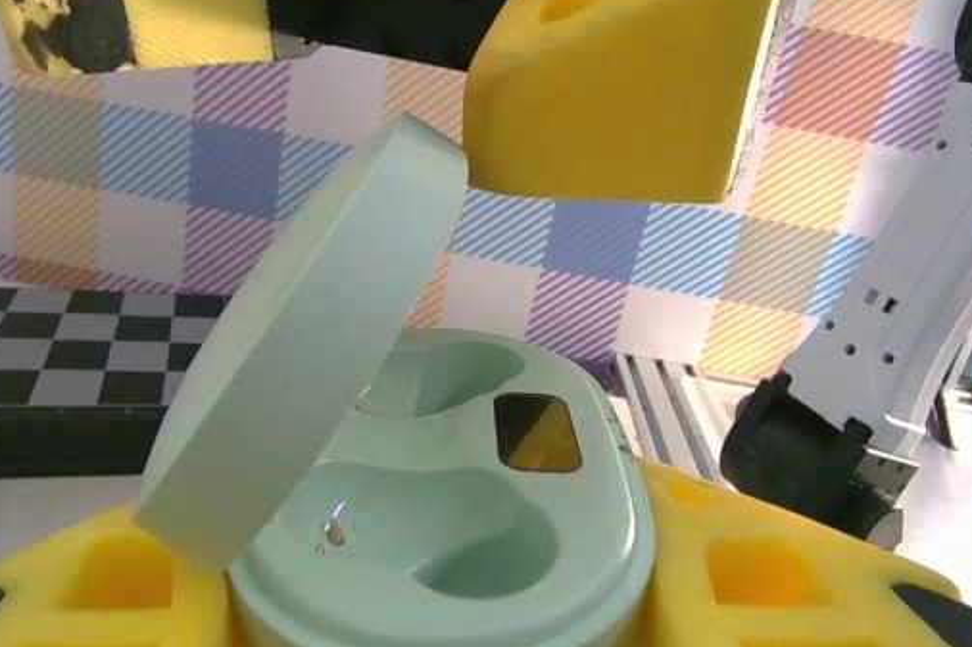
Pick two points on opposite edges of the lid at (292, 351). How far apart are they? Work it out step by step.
Real span ≈ 4.2 cm
Edge pixels: (167, 540), (439, 133)
Span in the image = sqrt((439 - 167)^2 + (540 - 133)^2) = 490 px
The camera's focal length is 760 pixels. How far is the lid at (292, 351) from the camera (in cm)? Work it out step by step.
Distance from the camera = focal length * real span / span in the image = 760 * 4.2 / 490 = 6.5 cm
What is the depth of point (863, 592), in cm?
6.0
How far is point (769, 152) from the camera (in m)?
0.69
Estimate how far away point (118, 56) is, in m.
0.12
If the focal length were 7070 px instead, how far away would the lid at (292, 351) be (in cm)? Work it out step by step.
Distance from the camera = focal length * real span / span in the image = 7070 * 4.2 / 490 = 60.6 cm
